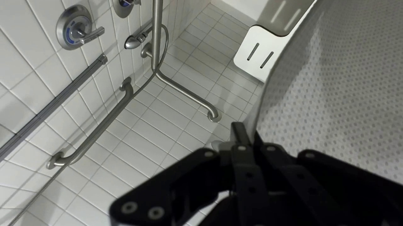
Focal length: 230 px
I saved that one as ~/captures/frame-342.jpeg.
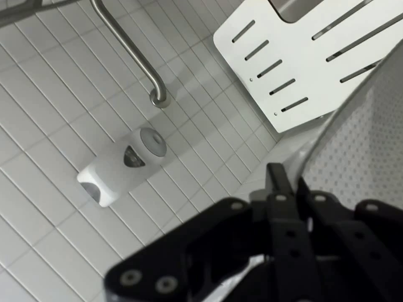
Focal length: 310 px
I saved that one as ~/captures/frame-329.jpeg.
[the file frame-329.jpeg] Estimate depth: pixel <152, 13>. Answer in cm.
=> 127.0 centimetres
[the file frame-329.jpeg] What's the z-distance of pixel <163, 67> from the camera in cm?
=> 124.1 centimetres
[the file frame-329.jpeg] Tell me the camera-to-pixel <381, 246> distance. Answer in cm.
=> 8.8 centimetres
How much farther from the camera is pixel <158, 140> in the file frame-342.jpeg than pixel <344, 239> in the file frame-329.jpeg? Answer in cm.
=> 111.2 centimetres
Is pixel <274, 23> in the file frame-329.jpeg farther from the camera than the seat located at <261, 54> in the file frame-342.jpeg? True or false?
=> False
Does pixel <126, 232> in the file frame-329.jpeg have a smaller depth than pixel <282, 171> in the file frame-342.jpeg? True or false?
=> False
